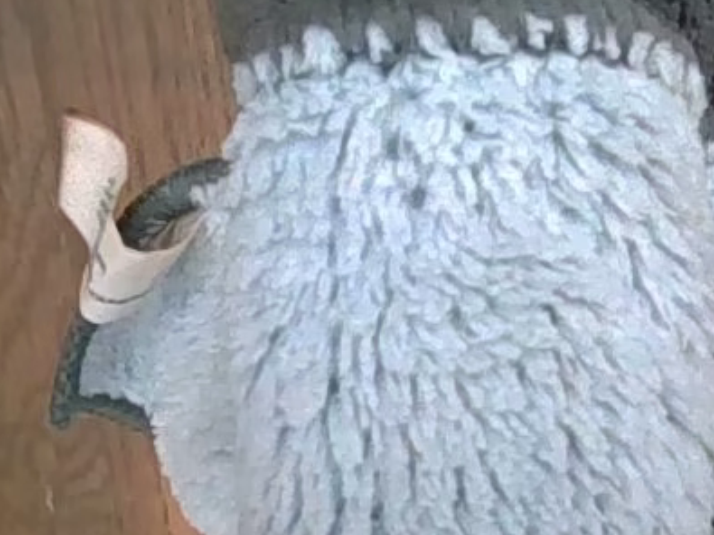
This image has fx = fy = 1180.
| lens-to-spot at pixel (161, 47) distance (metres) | 0.43 |
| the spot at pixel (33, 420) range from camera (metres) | 0.49 |
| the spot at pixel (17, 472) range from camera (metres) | 0.50 |
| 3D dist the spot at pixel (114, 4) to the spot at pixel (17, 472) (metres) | 0.20 |
